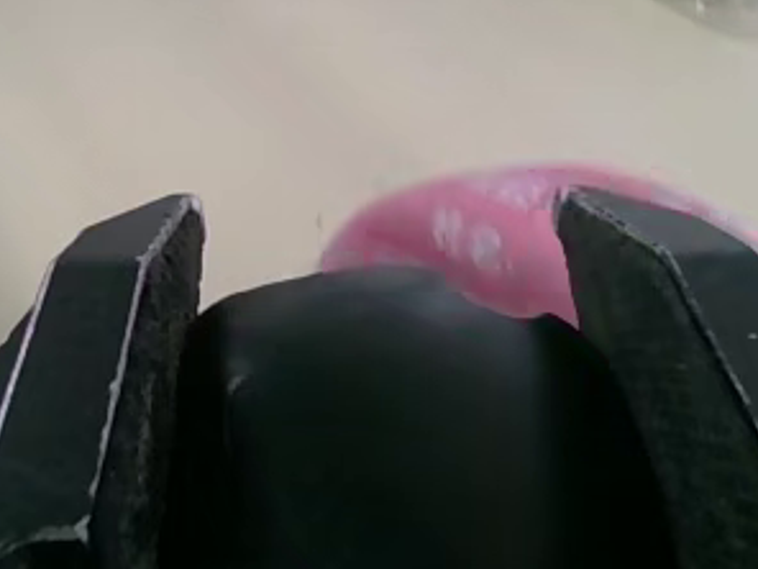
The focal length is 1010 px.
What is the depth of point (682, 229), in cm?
7.7
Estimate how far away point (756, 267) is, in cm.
7.1
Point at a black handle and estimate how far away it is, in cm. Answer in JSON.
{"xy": [398, 539], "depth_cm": 6.6}
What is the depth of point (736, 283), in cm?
7.0
